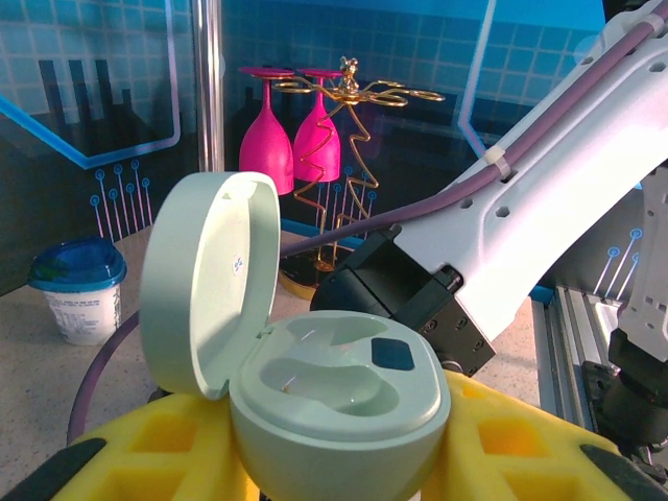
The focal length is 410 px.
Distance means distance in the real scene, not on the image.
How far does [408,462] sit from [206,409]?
3.4 centimetres

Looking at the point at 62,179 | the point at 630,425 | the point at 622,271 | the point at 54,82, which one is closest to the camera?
the point at 630,425

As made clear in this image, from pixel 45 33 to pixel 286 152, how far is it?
0.345 m

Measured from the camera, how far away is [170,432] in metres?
0.068

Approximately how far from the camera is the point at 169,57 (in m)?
0.724

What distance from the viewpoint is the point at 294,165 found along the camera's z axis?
657 millimetres

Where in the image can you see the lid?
(210, 278)

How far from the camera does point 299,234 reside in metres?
0.846

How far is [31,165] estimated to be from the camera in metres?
0.550

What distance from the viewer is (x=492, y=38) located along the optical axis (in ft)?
2.029

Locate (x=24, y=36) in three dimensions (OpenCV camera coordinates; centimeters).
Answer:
(-38.7, -26.8, 50.4)

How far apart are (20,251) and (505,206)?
643 millimetres

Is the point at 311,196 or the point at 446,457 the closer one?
the point at 446,457

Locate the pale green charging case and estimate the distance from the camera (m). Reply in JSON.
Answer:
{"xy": [339, 401], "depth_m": 0.068}

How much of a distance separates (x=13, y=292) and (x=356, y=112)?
1.995 feet

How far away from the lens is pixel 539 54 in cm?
60.5

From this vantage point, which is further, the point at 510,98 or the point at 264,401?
the point at 510,98

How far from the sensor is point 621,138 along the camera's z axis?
17.9 centimetres

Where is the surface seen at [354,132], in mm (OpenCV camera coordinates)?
(38, -218, 752)
